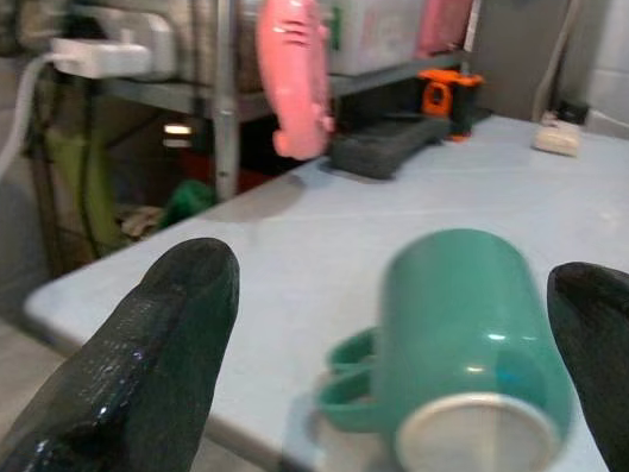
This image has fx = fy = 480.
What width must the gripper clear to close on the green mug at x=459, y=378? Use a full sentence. The breadth of the green mug at x=459, y=378 is about 87 mm.
